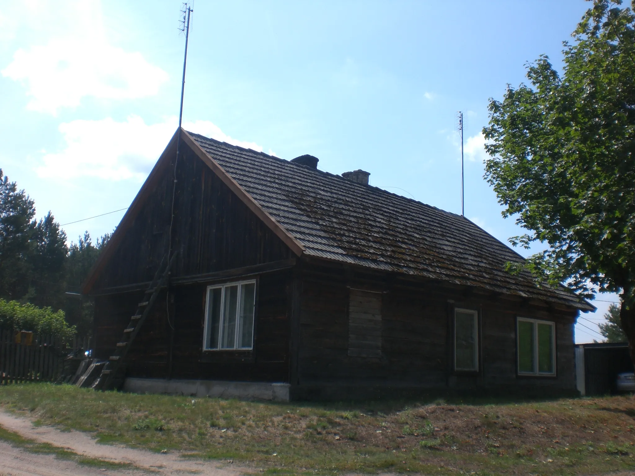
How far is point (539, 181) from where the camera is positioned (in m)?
15.6

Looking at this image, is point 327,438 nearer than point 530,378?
Yes

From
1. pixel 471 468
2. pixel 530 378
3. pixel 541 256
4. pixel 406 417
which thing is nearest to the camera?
pixel 471 468

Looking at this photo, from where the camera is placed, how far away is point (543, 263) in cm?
1496

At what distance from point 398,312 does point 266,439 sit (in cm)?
678

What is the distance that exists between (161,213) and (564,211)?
35.9 ft

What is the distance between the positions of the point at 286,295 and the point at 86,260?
49.2m

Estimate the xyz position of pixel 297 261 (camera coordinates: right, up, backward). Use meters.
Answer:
(-0.42, -0.49, -13.20)

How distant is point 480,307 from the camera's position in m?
17.8

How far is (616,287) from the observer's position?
1456cm

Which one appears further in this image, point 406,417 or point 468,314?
point 468,314

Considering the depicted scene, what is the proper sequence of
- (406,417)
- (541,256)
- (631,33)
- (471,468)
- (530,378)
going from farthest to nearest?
(530,378) > (541,256) > (631,33) > (406,417) > (471,468)

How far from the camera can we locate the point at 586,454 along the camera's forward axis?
9500 mm

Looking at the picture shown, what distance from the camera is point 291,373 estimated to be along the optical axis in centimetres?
1295

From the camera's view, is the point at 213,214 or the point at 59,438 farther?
the point at 213,214

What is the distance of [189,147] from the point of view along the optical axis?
17.5 metres

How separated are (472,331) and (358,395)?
16.4 ft

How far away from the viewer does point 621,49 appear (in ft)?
41.5

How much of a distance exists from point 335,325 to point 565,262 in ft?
18.2

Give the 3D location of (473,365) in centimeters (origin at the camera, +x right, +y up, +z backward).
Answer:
(435, -356, -1744)

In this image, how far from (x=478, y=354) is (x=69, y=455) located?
12135mm

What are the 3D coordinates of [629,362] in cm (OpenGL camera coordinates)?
(1305, -519, -2609)

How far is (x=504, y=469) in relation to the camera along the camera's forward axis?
830 centimetres
